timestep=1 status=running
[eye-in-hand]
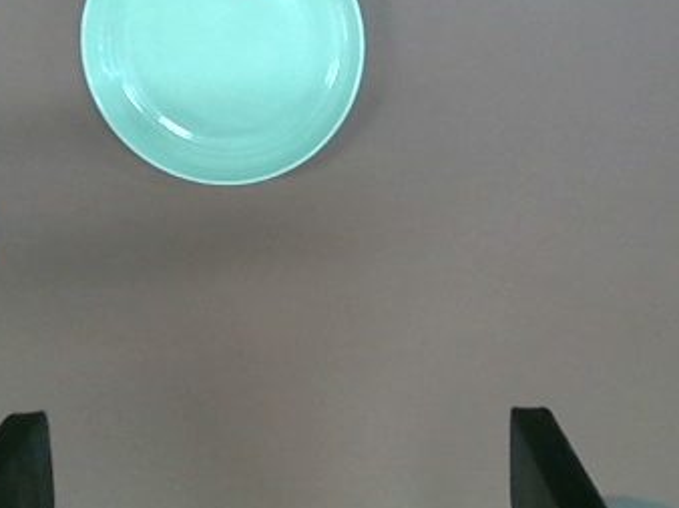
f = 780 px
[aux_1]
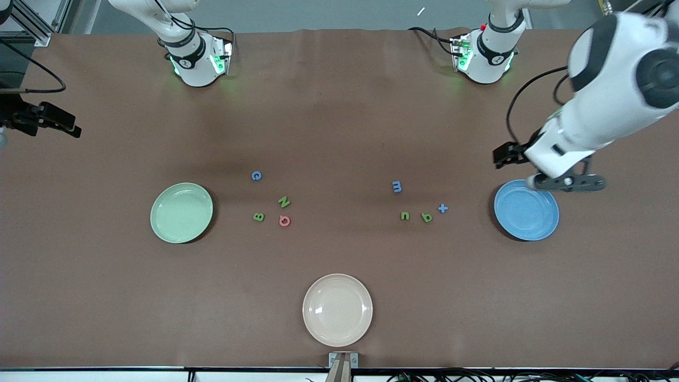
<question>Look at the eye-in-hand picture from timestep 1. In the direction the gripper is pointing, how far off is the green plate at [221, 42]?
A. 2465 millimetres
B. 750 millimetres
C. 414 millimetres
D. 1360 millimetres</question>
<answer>C</answer>
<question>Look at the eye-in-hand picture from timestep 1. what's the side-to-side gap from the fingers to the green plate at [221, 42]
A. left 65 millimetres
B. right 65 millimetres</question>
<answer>A</answer>
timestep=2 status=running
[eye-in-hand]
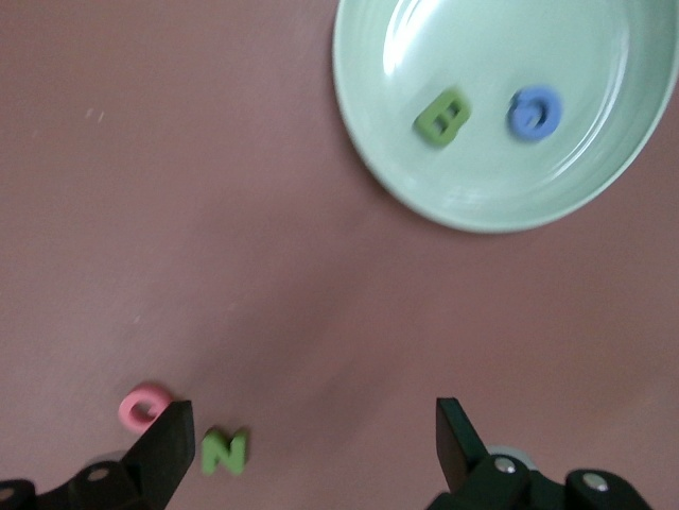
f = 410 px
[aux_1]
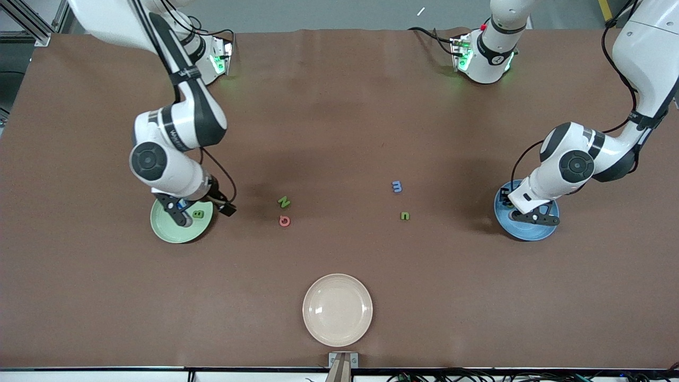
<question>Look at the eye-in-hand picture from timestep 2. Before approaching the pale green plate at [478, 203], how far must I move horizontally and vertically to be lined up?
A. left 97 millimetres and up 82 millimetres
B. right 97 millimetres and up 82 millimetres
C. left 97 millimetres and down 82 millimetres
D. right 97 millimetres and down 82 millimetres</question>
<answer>B</answer>
